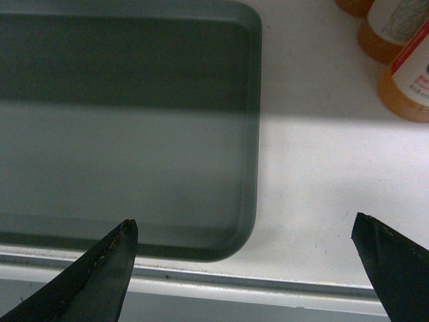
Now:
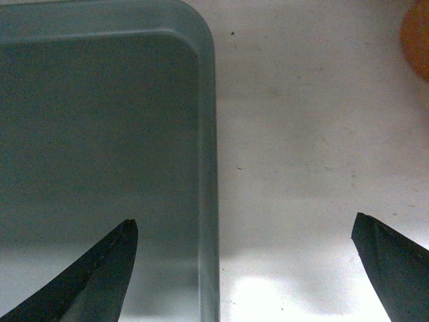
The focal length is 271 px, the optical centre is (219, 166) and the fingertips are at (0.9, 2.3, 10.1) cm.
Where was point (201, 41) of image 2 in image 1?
[254, 26]
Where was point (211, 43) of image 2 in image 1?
[260, 28]
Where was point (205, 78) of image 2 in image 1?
[254, 48]
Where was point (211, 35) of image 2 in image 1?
[261, 23]
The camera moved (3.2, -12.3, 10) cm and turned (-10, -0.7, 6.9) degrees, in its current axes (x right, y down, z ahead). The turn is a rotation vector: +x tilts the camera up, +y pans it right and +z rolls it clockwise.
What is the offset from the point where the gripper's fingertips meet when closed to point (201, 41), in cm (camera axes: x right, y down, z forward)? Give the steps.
Same point in image 1: (254, 26)
Lens distortion: small
Without the rotation = (254, 26) rotated by (10, 0.7, -6.9) degrees = (240, -45)
Parallax in y = -45 - 41 = -86 px
Pixels from centre = -45 - 166 = -211 px
Depth = (focal length * move down - pixels from centre * move ahead) / parallax = (271 * (-12.3) - (-211) * 10) / (-86) = (-3333.3 - (-2110)) / (-86) = -1223.3 / (-86) = 14.2 cm
Right of the camera = (x - centre x) * depth / focal length = (201 - 219) * 14.2 / 271 = -0.9 cm
Down from the camera = (y - centre y) * depth / focal length = (41 - 166) * 14.2 / 271 = -6.5 cm
From the fingertips = (right, down, depth) - fingertips = (-0.9, -6.5, 14.2) - (0.9, 2.3, 10.1) = (-1.8, -8.8, 4.1) cm
Between the fingers? no
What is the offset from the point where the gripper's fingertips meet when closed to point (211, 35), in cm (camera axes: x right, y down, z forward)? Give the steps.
Same point in image 1: (261, 23)
Lens distortion: small
Without the rotation = (261, 23) rotated by (10, 0.7, -6.9) degrees = (247, -50)
Parallax in y = -50 - 35 = -85 px
Pixels from centre = -50 - 166 = -216 px
Depth = (focal length * move down - pixels from centre * move ahead) / parallax = (271 * (-12.3) - (-216) * 10) / (-85) = (-3333.3 - (-2160)) / (-85) = -1173.3 / (-85) = 13.8 cm
Right of the camera = (x - centre x) * depth / focal length = (211 - 219) * 13.8 / 271 = -0.4 cm
Down from the camera = (y - centre y) * depth / focal length = (35 - 166) * 13.8 / 271 = -6.7 cm
From the fingertips = (right, down, depth) - fingertips = (-0.4, -6.7, 13.8) - (0.9, 2.3, 10.1) = (-1.3, -9.0, 3.7) cm
Between the fingers? no
